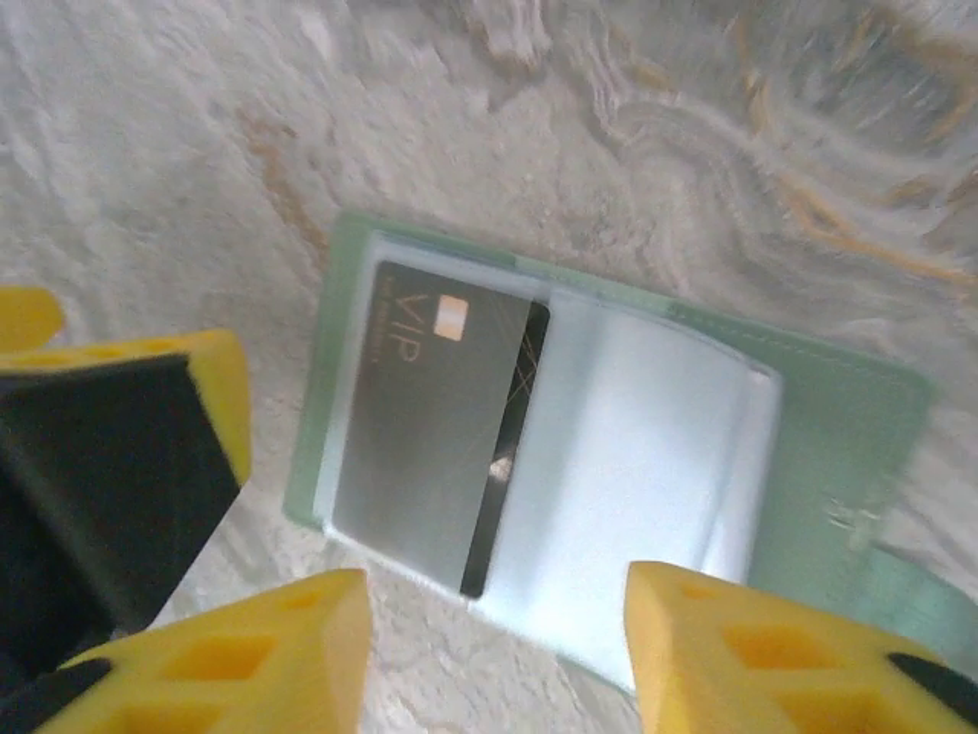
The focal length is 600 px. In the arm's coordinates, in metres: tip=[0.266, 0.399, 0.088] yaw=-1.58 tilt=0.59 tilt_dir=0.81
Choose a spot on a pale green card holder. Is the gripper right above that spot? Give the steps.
Pale green card holder: pixel (853, 409)
Where the gripper would land: (614, 487)
Error right in the picture: about 0.055 m
Error up in the picture: about 0.023 m
Picture right, in the arm's axes = (cos(yaw), sin(yaw)) = (cos(-1.58), sin(-1.58)) = (-0.009, -1.000)
Picture up, in the arm's axes = (-sin(yaw), cos(yaw)) = (1.000, -0.009)
Move = error right * picture right + error up * picture up = 0.055 * (-0.009, -1.000) + 0.023 * (1.000, -0.009) = (0.023, -0.055) m
Goal = tip + move = (0.266, 0.399) + (0.023, -0.055) = (0.289, 0.344) m
Length of the move = sqrt(0.023^2 + (-0.055)^2) = 0.060 m
Lined up (within 0.02 m)? 0.060 >= 0.02, so no
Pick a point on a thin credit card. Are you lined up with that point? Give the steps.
Thin credit card: pixel (450, 355)
Where the gripper would land: (614, 487)
Error right in the picture: about -0.043 m
Error up in the picture: about 0.035 m
Picture right, in the arm's axes = (cos(yaw), sin(yaw)) = (cos(-1.58), sin(-1.58)) = (-0.009, -1.000)
Picture up, in the arm's axes = (-sin(yaw), cos(yaw)) = (1.000, -0.009)
Move = error right * picture right + error up * picture up = -0.043 * (-0.009, -1.000) + 0.035 * (1.000, -0.009) = (0.035, 0.043) m
Goal = tip + move = (0.266, 0.399) + (0.035, 0.043) = (0.301, 0.442) m
Length of the move = sqrt(0.035^2 + 0.043^2) = 0.055 m
Lined up (within 0.02 m)? 0.055 >= 0.02, so no
